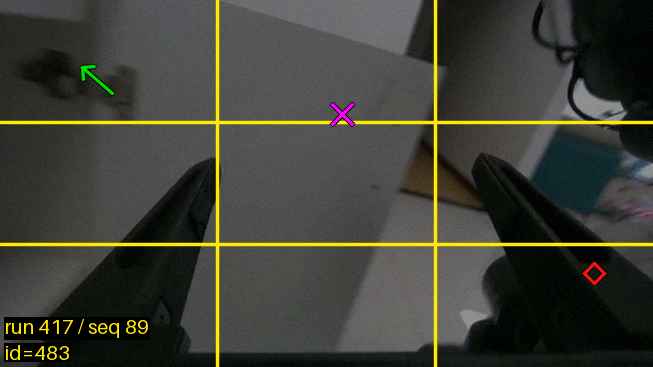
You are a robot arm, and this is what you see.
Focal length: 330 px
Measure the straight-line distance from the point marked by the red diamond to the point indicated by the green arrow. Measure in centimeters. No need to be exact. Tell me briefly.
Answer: About 44 centimetres.
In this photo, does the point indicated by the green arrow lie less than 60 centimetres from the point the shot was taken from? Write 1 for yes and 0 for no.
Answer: 1
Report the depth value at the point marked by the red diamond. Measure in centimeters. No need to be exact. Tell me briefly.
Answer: Somewhere near 8 centimetres.
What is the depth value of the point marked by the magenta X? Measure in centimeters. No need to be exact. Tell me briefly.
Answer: Roughly 42 centimetres.
